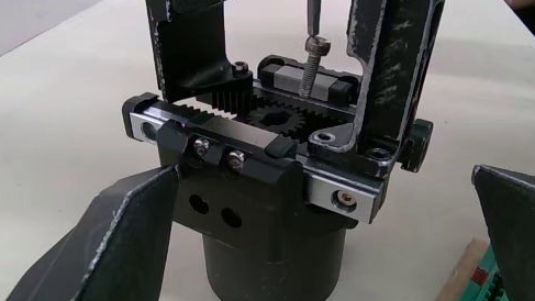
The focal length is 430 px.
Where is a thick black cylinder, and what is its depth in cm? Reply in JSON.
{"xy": [264, 290], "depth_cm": 12.6}
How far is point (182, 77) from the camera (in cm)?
12.3
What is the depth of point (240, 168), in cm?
9.8
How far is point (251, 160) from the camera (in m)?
0.10
